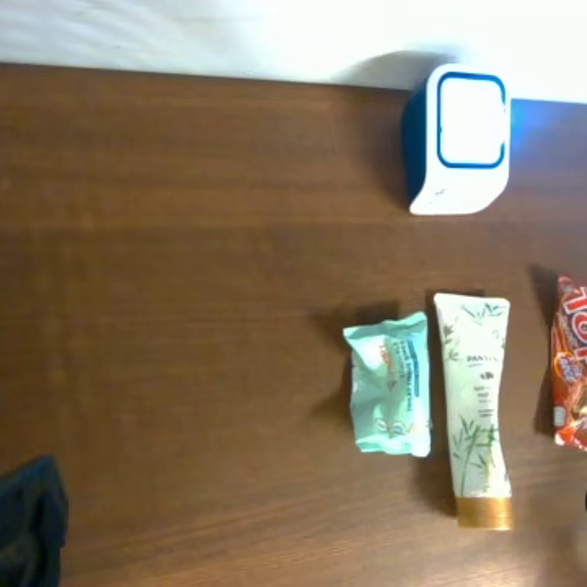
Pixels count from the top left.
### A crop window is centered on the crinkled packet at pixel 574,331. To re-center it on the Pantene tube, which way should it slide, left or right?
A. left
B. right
A.

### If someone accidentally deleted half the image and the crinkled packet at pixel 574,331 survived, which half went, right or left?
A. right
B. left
B.

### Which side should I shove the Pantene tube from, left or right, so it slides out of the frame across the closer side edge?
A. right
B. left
B.

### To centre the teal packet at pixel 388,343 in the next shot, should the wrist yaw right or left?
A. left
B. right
B.

